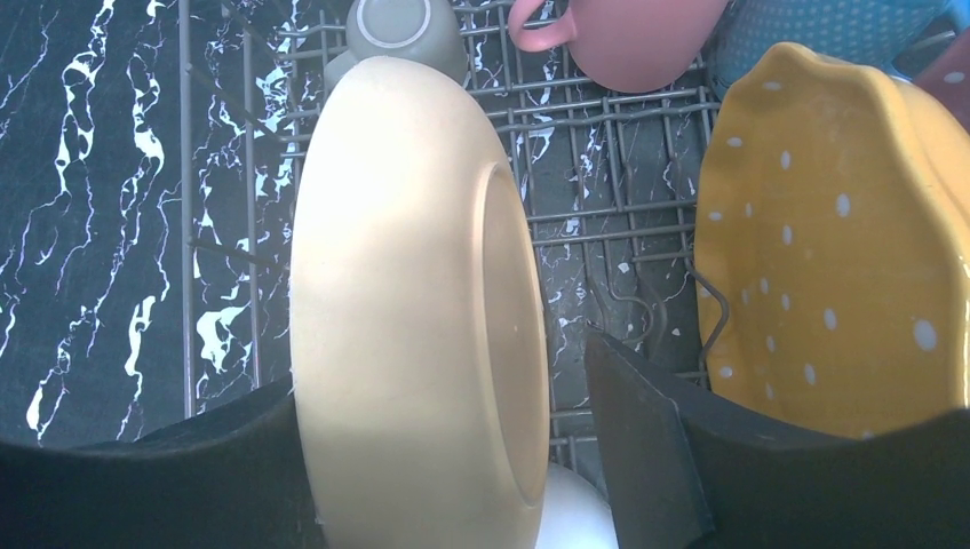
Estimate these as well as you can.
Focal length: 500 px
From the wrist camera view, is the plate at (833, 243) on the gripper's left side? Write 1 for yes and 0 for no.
0
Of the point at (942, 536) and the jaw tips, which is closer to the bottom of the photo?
The point at (942, 536) is closer to the bottom edge than the jaw tips.
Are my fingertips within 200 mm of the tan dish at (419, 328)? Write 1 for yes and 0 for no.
1
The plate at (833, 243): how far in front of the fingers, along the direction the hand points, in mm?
33 mm along the approach axis.
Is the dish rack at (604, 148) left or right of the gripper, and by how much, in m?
0.078 m right, more or less.
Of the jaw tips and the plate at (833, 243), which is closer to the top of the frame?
The plate at (833, 243) is closer to the top edge than the jaw tips.
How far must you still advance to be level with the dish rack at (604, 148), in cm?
17.8 cm or so.
